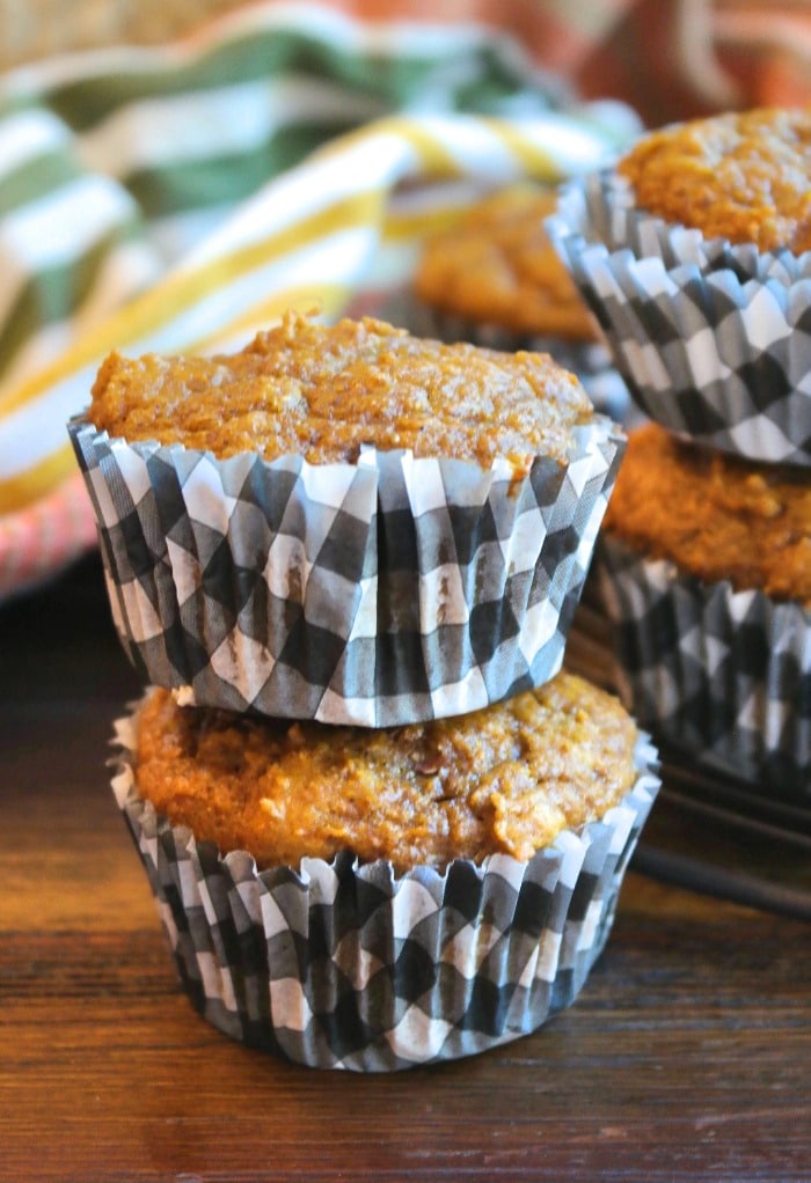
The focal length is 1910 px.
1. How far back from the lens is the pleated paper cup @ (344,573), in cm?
22.9cm.
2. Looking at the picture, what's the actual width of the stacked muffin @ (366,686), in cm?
5.7cm.
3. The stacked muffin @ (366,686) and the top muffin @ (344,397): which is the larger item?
The stacked muffin.
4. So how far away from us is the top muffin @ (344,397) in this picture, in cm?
23.9cm.
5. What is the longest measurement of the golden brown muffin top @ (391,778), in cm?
6.4cm.
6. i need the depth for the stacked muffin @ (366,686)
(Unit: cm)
23.8cm.
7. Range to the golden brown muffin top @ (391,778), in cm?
24.5cm.
